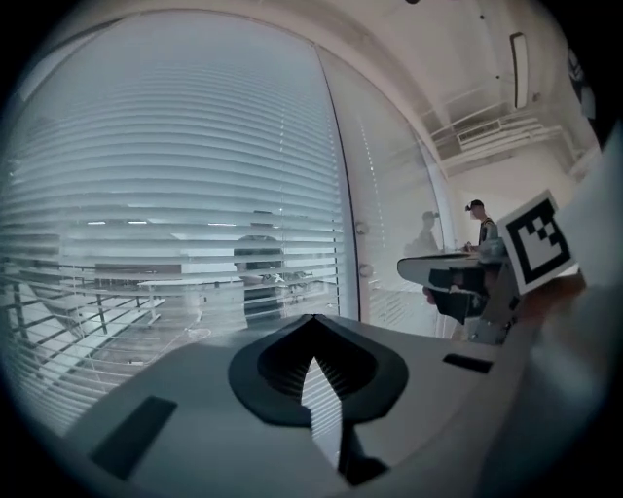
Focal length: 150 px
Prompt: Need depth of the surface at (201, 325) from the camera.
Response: about 6.1 inches

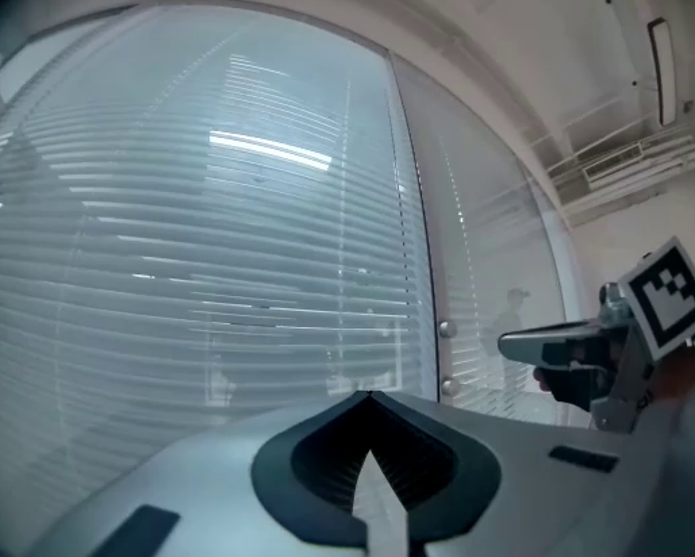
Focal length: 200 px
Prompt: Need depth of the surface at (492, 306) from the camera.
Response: about 16.5 inches

